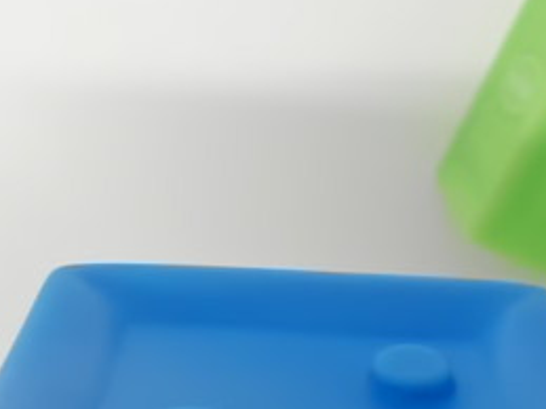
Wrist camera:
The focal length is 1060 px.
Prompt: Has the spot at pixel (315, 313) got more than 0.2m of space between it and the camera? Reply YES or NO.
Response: NO

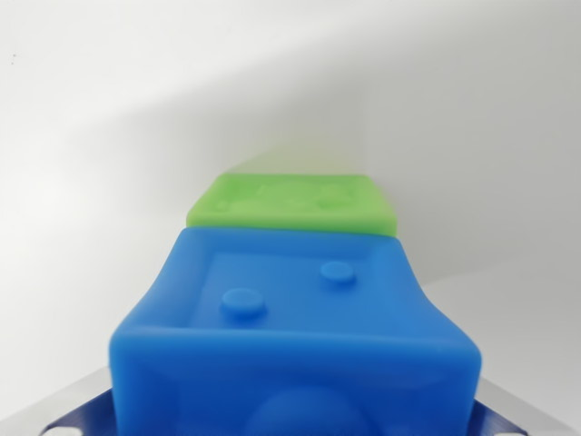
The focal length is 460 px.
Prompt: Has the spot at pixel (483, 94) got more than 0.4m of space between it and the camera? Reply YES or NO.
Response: NO

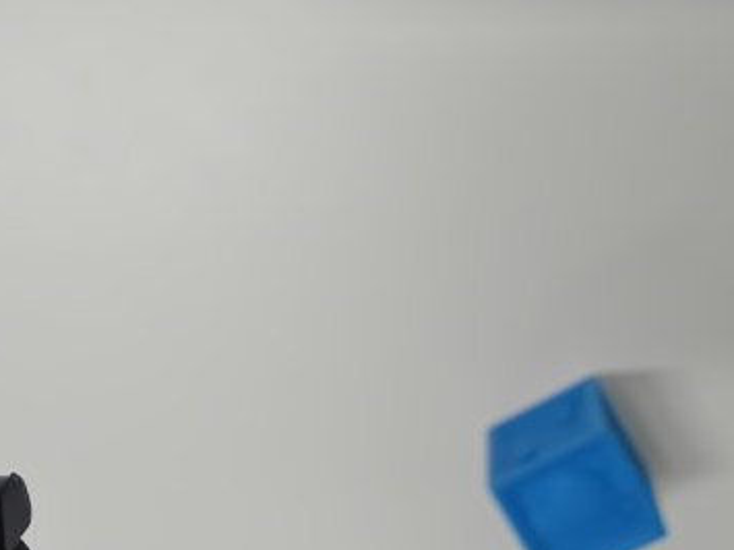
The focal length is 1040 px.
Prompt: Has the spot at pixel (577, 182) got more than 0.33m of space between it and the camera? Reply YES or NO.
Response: YES

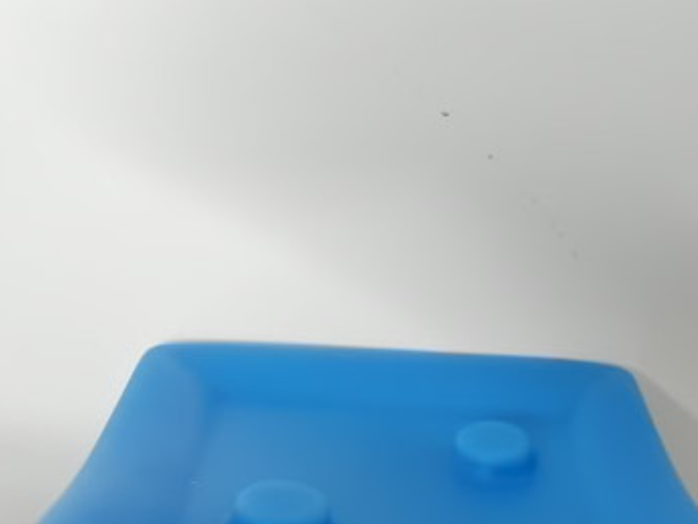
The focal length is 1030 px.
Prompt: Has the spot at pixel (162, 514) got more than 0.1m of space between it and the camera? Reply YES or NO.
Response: NO

